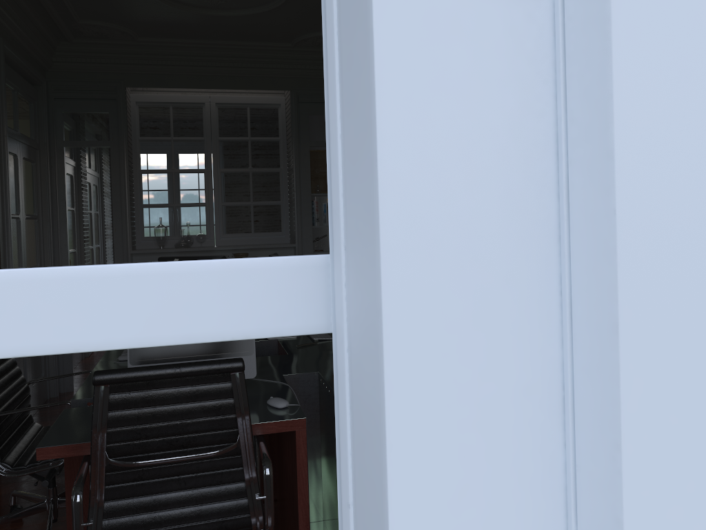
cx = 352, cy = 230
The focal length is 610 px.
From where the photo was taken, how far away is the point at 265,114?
6.08 meters

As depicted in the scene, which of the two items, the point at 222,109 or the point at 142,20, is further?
the point at 222,109

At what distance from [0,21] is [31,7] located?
1.19ft

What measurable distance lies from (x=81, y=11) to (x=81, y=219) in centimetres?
288

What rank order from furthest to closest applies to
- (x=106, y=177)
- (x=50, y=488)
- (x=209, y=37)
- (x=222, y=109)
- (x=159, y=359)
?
(x=106, y=177) > (x=222, y=109) > (x=209, y=37) > (x=50, y=488) > (x=159, y=359)

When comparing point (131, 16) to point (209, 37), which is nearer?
point (131, 16)

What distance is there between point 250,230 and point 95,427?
172 inches

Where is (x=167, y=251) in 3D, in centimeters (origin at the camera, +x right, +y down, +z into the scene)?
(-168, 19, 553)

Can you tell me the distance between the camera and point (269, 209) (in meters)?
6.10

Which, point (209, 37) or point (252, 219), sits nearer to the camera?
point (209, 37)

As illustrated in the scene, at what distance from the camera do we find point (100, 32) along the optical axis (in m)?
4.91

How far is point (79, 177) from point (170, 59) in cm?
210

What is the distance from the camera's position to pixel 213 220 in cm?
594

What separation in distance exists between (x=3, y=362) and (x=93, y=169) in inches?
216

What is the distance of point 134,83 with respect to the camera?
17.9 ft

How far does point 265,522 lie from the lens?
6.33 feet

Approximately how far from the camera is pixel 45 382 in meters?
5.07

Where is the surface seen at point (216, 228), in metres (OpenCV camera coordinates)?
(-1.33, -0.03, 5.95)

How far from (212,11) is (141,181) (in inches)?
77.4

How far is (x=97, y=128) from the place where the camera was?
17.7 feet

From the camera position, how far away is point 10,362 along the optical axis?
116 inches

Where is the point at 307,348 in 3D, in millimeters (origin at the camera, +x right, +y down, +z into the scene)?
(-249, 636, 3313)

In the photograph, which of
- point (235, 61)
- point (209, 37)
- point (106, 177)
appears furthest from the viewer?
point (106, 177)
